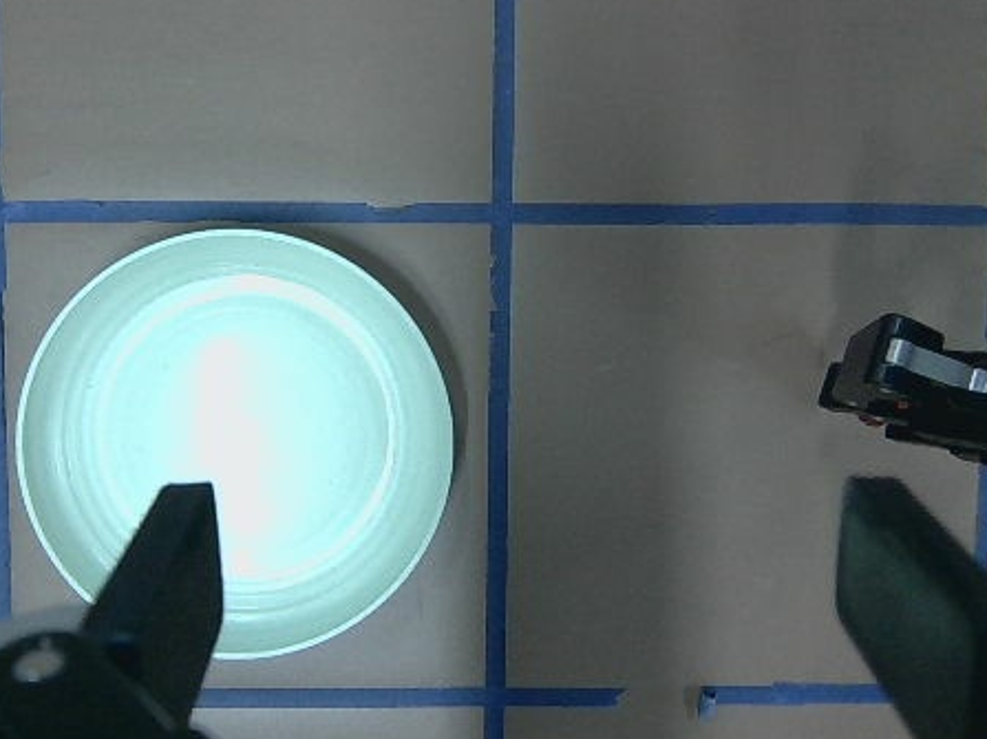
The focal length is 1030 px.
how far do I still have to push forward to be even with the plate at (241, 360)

31.3 cm

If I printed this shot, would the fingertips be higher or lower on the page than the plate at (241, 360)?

lower

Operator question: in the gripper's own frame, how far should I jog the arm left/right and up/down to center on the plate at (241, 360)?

11.7 cm to the left; 7.3 cm down

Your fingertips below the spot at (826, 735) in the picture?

no

